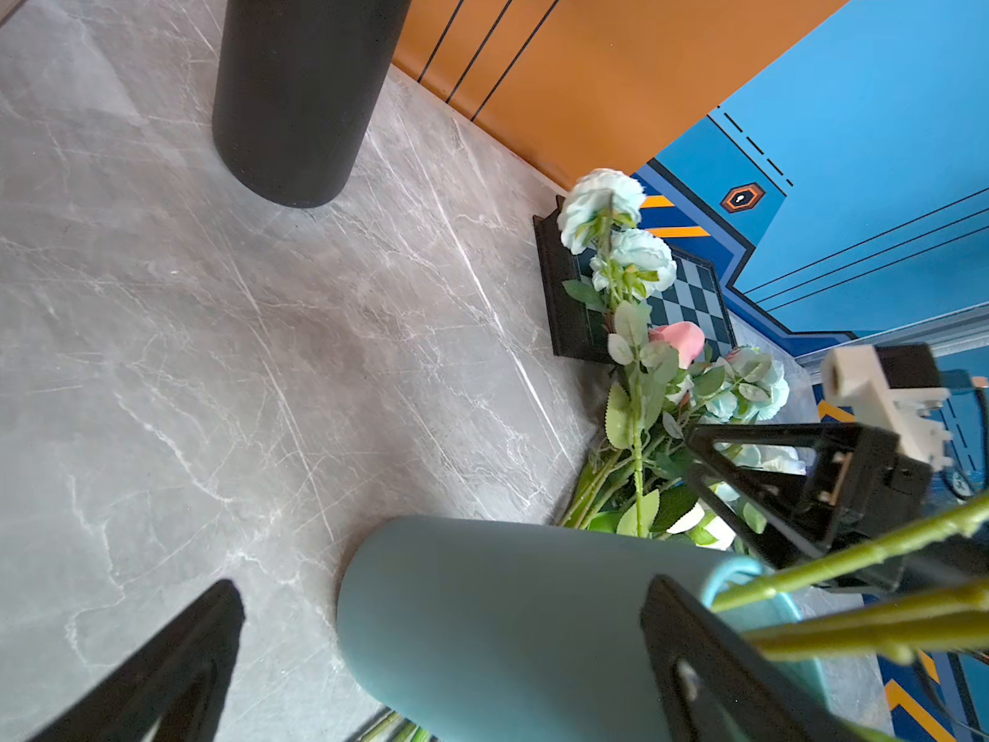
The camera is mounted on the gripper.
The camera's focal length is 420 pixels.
In the wrist camera image, what side-to-side and up-down translation aligns the tool tip with the black vase at (304, 52)? Round it. Reply in plain English.
Answer: Needs 8 cm to the left and 13 cm up to point at the black vase at (304, 52).
How far in the gripper's pointing direction does the black vase at (304, 52) lie beyond the fingertips? Round it. Tell me briefly.
Answer: 20 cm in the pointing direction.
